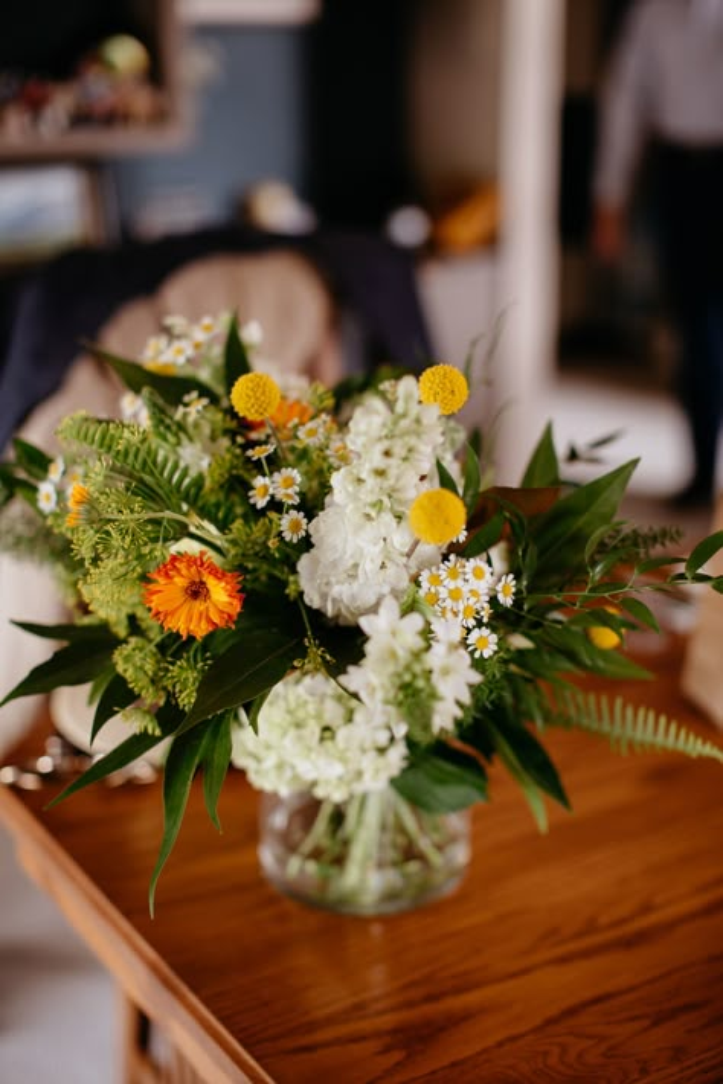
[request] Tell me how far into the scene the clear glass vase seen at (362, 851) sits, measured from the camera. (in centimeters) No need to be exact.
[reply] About 106 centimeters from the camera.
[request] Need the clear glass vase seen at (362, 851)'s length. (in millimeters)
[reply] Estimated 120 millimeters.
